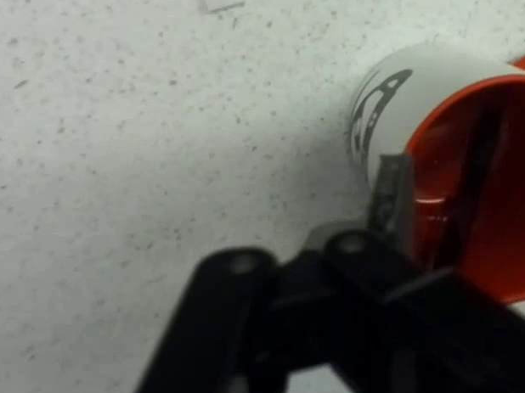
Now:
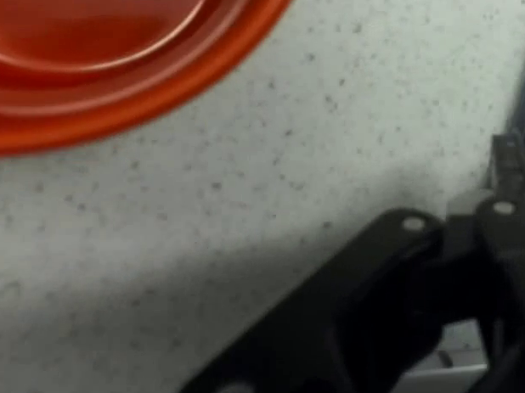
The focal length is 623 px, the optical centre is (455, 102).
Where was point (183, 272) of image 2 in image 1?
hidden
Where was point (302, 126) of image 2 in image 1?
out of view
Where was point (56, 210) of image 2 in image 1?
hidden
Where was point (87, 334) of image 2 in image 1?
hidden
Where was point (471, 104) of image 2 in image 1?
out of view
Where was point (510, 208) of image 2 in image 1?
on the gripper
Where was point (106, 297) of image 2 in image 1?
hidden
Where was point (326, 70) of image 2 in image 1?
out of view
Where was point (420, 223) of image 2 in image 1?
on the gripper
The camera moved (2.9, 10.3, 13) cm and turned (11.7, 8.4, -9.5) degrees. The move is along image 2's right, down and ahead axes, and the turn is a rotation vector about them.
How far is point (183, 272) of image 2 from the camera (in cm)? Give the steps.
Match in image 1: hidden, so can't triangulate
Depth ≈ 17.1 cm
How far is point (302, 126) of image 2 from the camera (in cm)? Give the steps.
Match in image 1: out of view, so can't triangulate
Depth ≈ 18.3 cm
